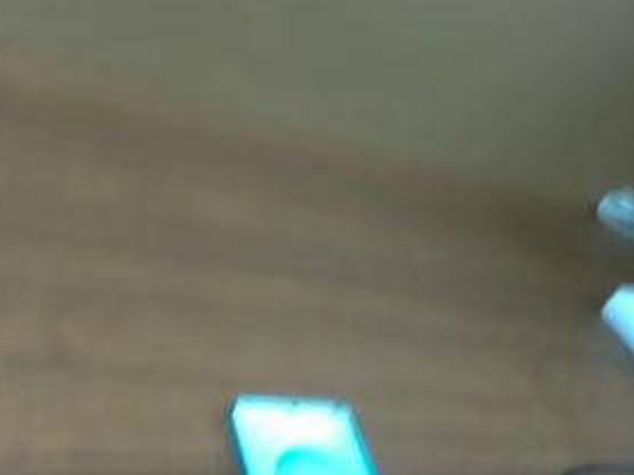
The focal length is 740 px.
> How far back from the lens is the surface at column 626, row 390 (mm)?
575 millimeters
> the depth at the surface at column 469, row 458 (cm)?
42.1 centimeters
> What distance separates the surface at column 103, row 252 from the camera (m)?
0.425 meters
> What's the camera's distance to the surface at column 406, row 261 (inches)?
23.2 inches
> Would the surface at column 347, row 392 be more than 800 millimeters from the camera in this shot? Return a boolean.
false
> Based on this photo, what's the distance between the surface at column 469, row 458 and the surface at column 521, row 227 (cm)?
39.3 centimeters
